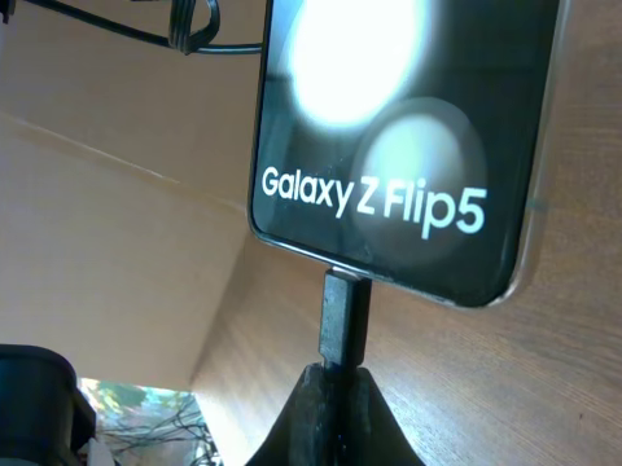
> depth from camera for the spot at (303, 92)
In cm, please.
About 9.1 centimeters.
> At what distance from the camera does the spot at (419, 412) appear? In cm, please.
About 39.6 centimeters.
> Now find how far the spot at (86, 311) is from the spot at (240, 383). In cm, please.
About 32.8 centimeters.
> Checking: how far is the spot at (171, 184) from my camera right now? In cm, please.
About 81.6 centimeters.
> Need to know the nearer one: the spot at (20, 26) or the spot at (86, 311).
The spot at (20, 26).
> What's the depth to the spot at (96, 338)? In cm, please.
About 82.9 centimeters.
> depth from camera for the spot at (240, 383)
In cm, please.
About 71.9 centimeters.
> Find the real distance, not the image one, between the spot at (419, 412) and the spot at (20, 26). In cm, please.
About 78.4 centimeters.
